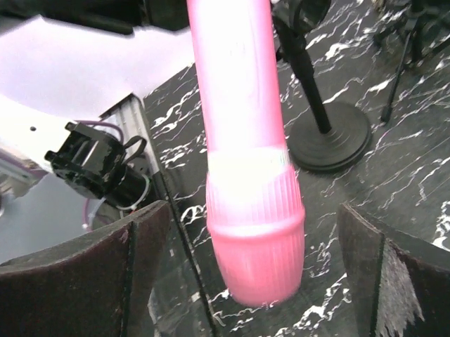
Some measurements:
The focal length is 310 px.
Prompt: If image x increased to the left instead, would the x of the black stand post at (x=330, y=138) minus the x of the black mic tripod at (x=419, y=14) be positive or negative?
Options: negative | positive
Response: positive

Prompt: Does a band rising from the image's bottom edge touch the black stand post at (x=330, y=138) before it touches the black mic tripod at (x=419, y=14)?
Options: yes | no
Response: yes

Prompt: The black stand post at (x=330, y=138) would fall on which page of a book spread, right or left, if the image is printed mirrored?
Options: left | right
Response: left

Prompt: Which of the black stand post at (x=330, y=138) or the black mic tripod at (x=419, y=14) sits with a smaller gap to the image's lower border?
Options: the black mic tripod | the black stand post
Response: the black stand post

